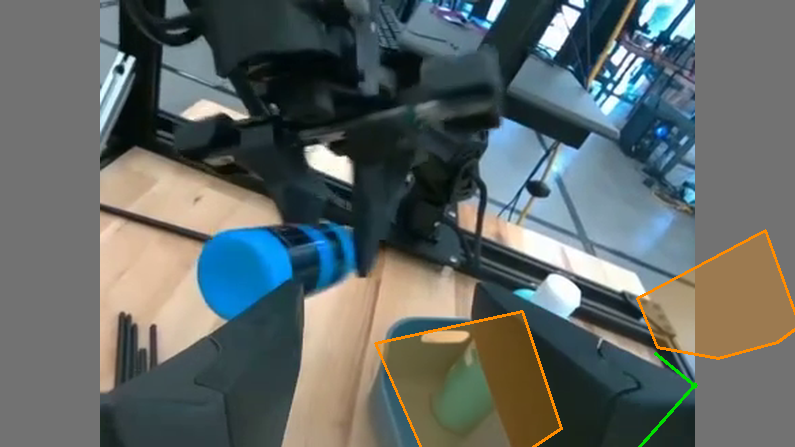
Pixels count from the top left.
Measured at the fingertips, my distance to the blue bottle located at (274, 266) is 6 cm.
